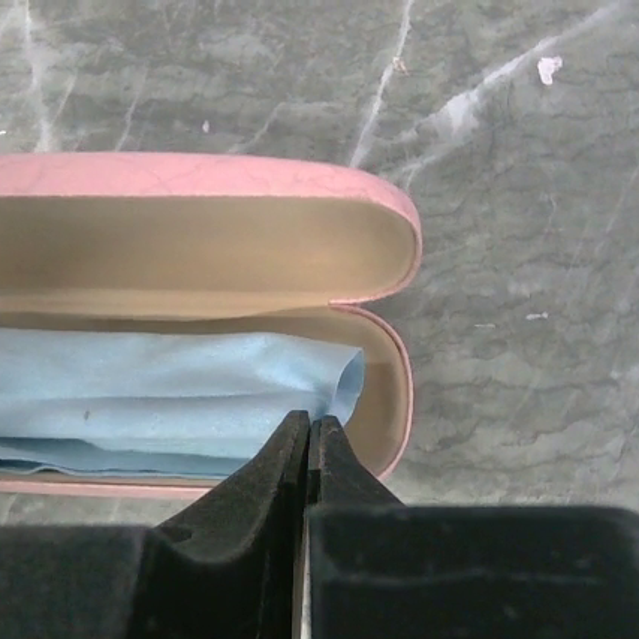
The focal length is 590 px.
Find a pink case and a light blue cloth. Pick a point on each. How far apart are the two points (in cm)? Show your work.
Pink case: at (101, 243), depth ≈ 16.2 cm
Light blue cloth: at (11, 400), depth ≈ 17.1 cm
Difference in the image plane ≈ 5.3 cm
Depth difference = 17.1 - 16.2 = 0.9 cm
Straight-line distance = √(difference in the image plane² + depth difference²) = √(5.3² + 0.9²) = 5.4 cm
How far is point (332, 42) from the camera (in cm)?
19.6
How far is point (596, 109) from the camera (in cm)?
19.2
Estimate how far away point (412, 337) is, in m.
0.196
